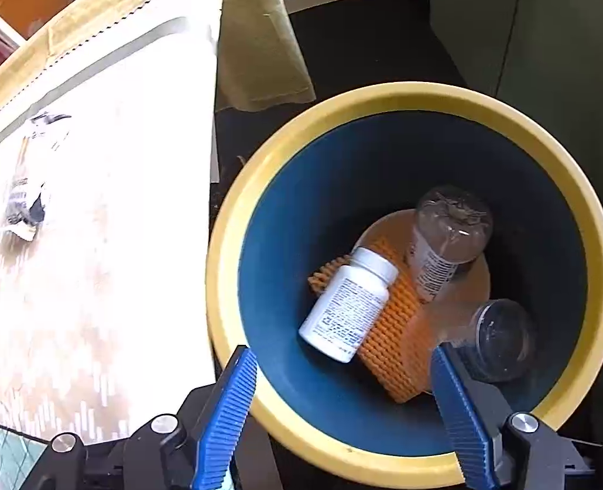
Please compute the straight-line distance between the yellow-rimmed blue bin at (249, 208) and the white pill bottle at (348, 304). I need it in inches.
4.0 in
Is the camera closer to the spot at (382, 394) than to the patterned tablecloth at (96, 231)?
no
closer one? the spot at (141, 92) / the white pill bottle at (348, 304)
the spot at (141, 92)
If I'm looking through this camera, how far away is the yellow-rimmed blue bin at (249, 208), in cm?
21.6 cm
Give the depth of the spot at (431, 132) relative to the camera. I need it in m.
0.219 m
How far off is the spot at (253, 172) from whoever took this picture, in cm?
21.5 cm
